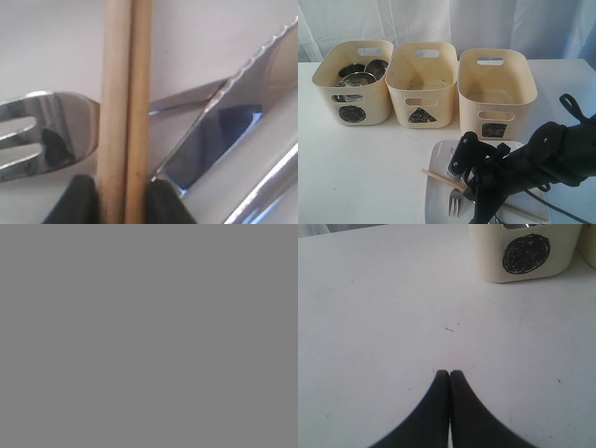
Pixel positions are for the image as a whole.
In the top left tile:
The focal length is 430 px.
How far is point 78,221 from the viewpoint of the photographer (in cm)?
10.4

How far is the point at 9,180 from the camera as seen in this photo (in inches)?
5.64

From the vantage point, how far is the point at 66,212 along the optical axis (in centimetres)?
10.7

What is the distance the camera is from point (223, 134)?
141mm

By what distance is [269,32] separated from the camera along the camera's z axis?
15.2 centimetres

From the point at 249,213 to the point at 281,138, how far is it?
0.027 meters

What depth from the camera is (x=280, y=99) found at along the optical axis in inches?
5.73

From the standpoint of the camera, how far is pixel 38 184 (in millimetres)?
144

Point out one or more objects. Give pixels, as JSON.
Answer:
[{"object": "serrated mirror-bright knife", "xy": [266, 80]}]

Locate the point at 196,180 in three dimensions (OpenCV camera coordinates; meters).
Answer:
(0.015, 0.022, 0.136)

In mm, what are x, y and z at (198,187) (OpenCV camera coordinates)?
(16, 24, 138)

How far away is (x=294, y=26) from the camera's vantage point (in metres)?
0.152

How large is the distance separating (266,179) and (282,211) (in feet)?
0.046

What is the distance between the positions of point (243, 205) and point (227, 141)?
0.021 meters

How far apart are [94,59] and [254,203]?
0.073 meters
